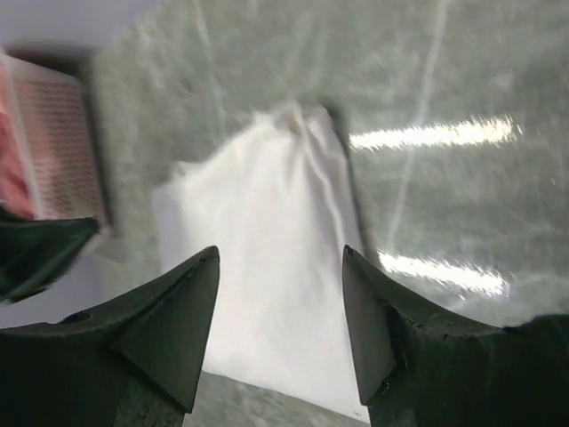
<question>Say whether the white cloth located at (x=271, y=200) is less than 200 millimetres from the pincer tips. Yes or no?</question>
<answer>Yes</answer>
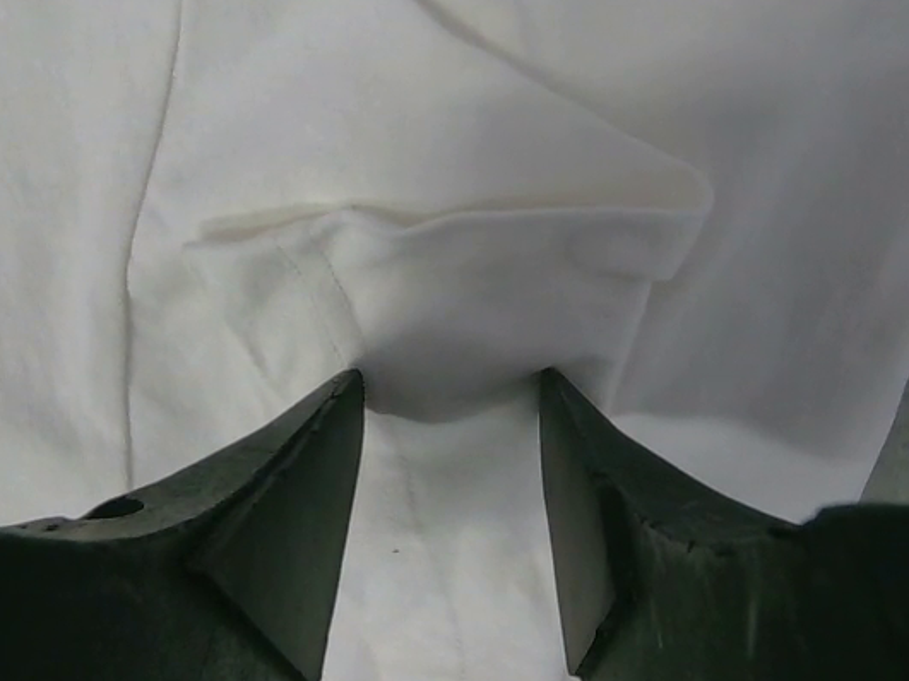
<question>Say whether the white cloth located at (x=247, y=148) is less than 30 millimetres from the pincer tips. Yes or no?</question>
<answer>No</answer>
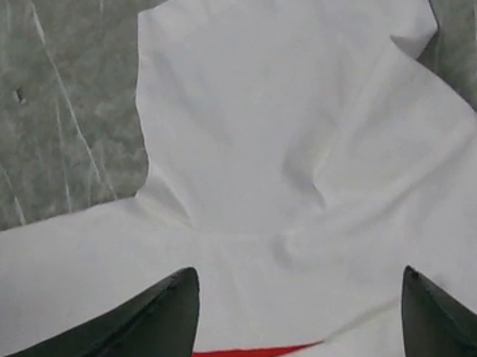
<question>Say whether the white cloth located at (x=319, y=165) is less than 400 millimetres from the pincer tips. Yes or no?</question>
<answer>Yes</answer>
